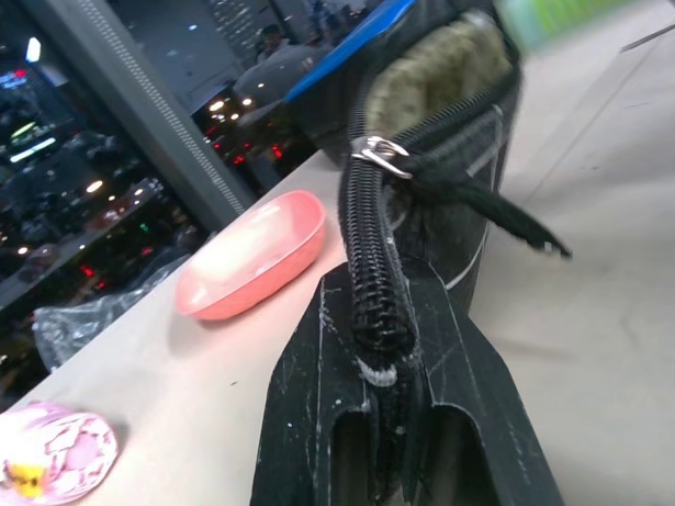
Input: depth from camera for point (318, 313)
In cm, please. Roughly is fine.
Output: about 7 cm
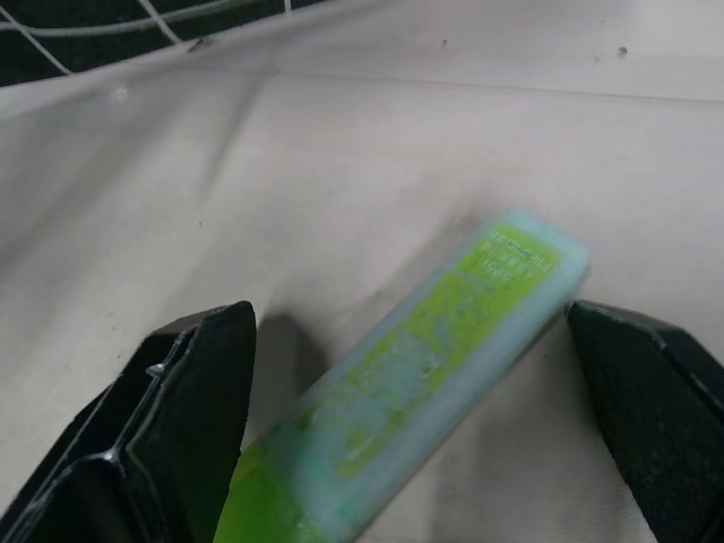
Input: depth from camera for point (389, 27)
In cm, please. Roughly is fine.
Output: about 17 cm
